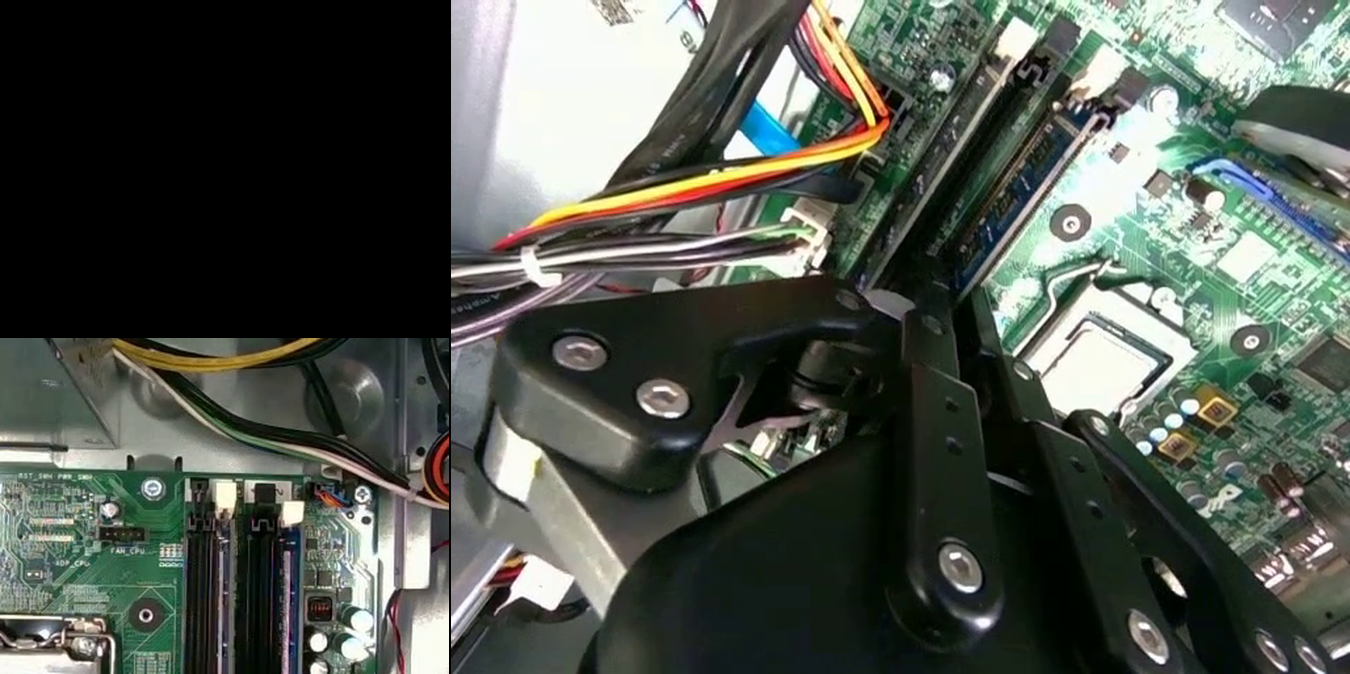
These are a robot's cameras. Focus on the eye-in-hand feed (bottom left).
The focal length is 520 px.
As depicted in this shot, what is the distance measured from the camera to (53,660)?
0.167 metres

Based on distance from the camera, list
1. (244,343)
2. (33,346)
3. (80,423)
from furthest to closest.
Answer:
(244,343) → (80,423) → (33,346)

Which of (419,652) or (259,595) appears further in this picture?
(419,652)

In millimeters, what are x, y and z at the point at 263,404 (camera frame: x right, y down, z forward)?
(14, -37, 197)

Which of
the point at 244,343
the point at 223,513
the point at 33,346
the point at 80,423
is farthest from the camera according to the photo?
the point at 244,343

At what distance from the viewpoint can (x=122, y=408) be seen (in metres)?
0.191

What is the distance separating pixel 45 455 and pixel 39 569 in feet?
0.132

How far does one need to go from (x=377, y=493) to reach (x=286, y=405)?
0.152ft

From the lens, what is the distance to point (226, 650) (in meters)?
0.162

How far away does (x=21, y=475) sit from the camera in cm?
17.6

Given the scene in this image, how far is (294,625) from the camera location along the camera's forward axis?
6.35 inches

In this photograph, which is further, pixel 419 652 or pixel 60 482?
pixel 419 652

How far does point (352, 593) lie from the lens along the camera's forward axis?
0.593ft

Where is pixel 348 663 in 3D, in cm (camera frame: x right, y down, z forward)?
(4.2, 5.3, 17.4)

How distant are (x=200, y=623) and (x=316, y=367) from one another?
102 mm

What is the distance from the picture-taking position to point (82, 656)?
170 mm

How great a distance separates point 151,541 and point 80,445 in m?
0.041

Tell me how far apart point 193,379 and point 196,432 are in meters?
0.019

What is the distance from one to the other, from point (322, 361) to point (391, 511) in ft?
0.203

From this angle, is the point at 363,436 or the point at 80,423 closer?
the point at 80,423

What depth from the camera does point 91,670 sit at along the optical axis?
0.552ft

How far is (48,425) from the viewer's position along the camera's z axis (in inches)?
6.02

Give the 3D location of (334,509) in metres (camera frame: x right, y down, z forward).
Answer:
(0.038, 0.001, 0.184)
